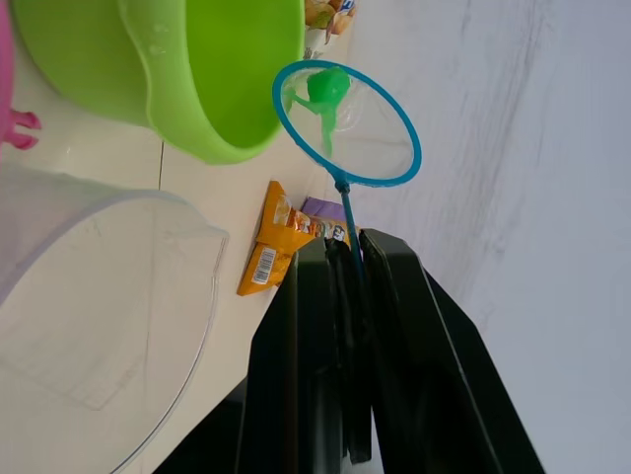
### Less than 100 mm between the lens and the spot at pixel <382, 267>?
yes

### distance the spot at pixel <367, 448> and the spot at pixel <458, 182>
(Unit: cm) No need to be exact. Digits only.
61

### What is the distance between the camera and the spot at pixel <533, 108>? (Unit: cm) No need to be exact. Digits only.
59

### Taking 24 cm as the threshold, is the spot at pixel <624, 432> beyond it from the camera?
yes

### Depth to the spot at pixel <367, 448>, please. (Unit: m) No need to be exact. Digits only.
0.07

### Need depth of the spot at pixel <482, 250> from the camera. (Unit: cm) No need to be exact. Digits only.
62

